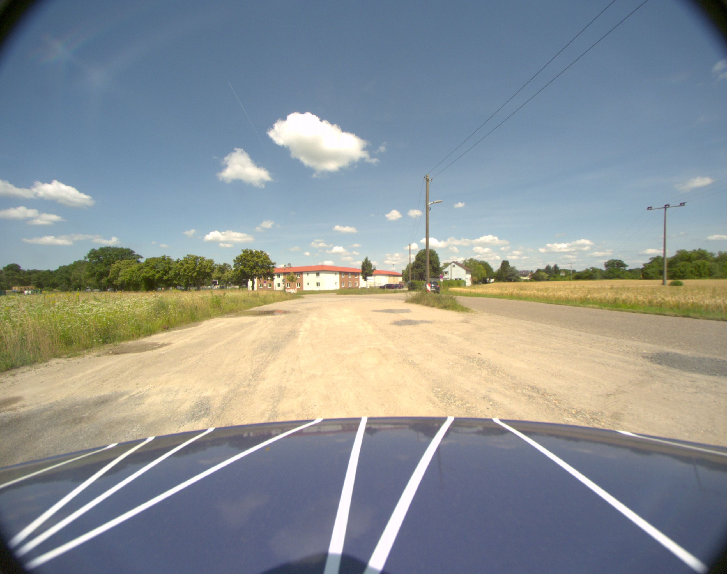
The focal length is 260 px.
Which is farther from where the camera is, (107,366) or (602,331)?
(602,331)

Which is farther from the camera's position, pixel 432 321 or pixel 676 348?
pixel 432 321

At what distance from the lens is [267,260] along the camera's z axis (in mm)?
53500

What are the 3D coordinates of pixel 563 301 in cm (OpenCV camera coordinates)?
(1181, 72, 1522)

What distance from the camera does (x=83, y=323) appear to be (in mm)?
7515

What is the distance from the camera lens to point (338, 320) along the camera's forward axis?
1133cm

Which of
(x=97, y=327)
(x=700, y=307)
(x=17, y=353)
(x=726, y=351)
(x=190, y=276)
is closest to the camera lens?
(x=726, y=351)

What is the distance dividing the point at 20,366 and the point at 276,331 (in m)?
5.67

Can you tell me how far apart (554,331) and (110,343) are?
12872 millimetres

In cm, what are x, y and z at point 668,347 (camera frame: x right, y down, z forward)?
(650, 124, 546)

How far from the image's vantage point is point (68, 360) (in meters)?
5.79

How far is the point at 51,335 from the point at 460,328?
36.8ft

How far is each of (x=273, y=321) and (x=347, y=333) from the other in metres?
4.97

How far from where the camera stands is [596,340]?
20.8ft

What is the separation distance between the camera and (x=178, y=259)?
74.0m

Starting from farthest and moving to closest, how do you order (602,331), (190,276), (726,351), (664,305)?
(190,276) → (664,305) → (602,331) → (726,351)

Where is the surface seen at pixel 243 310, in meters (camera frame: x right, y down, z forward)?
(-8.07, 1.40, 17.00)

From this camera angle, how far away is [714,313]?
879 cm

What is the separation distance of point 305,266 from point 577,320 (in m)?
73.8

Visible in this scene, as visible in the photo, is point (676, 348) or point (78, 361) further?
point (78, 361)

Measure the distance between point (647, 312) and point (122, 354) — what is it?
17.4 m

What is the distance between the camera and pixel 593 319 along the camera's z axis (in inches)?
352

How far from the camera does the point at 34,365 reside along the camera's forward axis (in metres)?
5.36
